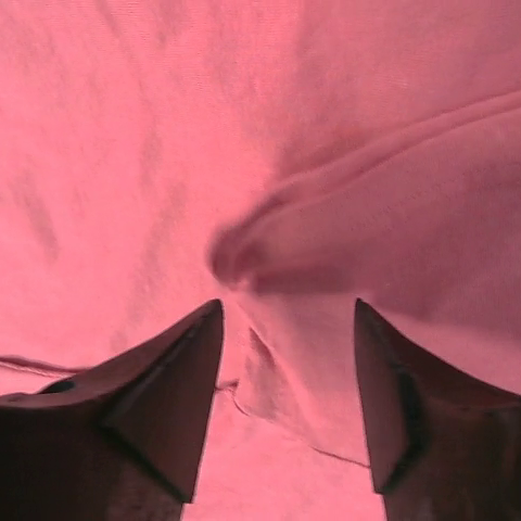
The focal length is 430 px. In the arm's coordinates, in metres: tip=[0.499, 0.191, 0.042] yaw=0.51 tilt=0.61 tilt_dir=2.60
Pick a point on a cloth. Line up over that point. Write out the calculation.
Cloth: pixel (287, 160)
Going straight down, the gripper lands at: (304, 290)
Error right in the picture ≈ -0.005 m
Error up in the picture ≈ 0.050 m
Picture right, in the arm's axes = (cos(yaw), sin(yaw)) = (cos(0.51), sin(0.51)) = (0.873, 0.488)
Picture up, in the arm's axes = (-sin(yaw), cos(yaw)) = (-0.488, 0.873)
Move = error right × picture right + error up × picture up = -0.005 × (0.873, 0.488) + 0.050 × (-0.488, 0.873) = (-0.029, 0.041) m
Target = tip + move = (0.499, 0.191) + (-0.029, 0.041) = (0.470, 0.232) m
Distance to move = √((-0.029)² + 0.041²) = 0.050 m
Lined up already (within 0.02 m)? 0.050 ≥ 0.02, so no
